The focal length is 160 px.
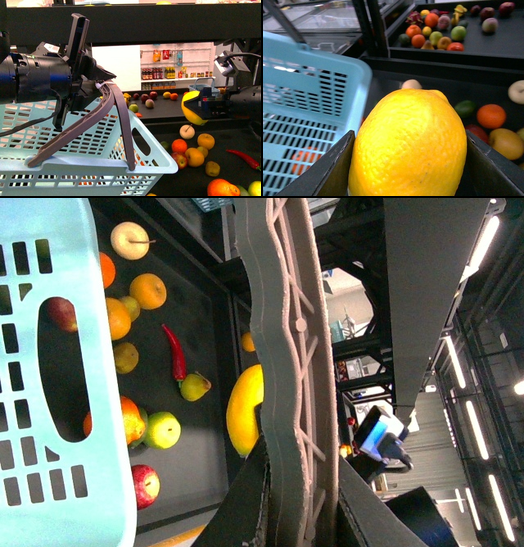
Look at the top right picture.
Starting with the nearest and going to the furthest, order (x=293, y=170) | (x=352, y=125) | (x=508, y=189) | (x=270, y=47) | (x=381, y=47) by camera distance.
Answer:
(x=508, y=189), (x=352, y=125), (x=270, y=47), (x=293, y=170), (x=381, y=47)

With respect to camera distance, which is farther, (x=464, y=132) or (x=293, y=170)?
(x=293, y=170)

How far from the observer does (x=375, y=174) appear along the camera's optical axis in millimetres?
69

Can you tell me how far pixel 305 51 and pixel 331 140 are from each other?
0.226m

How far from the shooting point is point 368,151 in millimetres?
73

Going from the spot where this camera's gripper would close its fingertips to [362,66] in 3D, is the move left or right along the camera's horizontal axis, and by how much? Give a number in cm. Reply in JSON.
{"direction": "left", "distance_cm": 6.6}

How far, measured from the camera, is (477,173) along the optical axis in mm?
81

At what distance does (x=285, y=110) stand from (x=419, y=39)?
789 millimetres

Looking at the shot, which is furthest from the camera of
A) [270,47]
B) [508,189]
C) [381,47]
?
[381,47]

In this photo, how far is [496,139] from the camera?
44.1 cm

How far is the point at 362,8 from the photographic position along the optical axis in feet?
2.330

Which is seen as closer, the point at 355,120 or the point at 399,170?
the point at 399,170

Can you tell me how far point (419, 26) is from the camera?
115.8 centimetres

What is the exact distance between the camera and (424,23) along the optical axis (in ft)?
3.888

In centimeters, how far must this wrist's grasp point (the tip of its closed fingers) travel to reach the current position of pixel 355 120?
15.0

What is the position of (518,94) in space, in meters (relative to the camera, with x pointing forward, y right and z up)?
(0.552, 0.430, 0.017)

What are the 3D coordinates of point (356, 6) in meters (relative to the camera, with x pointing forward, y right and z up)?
(0.706, -0.160, 0.409)

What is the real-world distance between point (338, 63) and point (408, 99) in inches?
9.93

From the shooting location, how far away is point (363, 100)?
0.853 feet

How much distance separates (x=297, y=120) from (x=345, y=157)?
398mm

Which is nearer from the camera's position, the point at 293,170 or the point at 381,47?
the point at 293,170

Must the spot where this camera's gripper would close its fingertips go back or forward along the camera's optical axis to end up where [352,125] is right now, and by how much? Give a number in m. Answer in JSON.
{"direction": "forward", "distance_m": 0.131}

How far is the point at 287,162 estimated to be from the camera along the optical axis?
34.4 cm

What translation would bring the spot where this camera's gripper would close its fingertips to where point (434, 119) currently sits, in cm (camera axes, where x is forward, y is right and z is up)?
(-2.6, 1.1, 1.3)

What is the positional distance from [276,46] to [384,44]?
61.3cm

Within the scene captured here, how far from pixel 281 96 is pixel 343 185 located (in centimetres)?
38.0

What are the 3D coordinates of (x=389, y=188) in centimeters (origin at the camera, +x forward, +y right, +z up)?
(6.6, -0.2, -3.6)
